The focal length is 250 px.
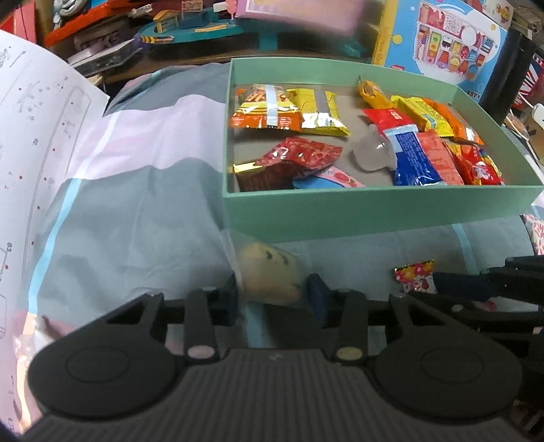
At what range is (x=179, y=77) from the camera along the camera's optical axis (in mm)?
352

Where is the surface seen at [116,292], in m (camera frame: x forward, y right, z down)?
(0.154, -0.116, 0.054)

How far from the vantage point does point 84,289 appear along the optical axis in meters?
0.152

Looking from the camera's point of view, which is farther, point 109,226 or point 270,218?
point 109,226

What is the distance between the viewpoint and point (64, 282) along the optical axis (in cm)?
15.3

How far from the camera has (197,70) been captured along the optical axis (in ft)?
1.199

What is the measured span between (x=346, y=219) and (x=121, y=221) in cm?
18.3

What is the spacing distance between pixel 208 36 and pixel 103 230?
0.358 m

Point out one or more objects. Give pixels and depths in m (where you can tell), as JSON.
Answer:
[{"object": "cloth", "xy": [537, 235]}, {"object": "large white instruction sheet", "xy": [37, 153]}, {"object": "colourful toy box", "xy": [452, 37], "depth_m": 0.303}, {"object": "clear-wrapped cookie", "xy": [269, 272]}, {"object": "green box", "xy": [374, 211], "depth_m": 0.164}]

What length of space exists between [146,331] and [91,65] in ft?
1.769

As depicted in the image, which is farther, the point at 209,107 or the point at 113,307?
the point at 209,107

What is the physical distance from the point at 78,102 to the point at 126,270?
30.6 centimetres

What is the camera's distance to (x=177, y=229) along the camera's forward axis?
7.29 inches

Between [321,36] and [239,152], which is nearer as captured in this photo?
[239,152]

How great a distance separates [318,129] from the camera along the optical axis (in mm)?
248

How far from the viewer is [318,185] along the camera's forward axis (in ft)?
0.655

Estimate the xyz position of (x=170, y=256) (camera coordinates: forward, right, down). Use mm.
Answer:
(173, -76, 28)

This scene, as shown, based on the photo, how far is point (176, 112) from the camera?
0.269m
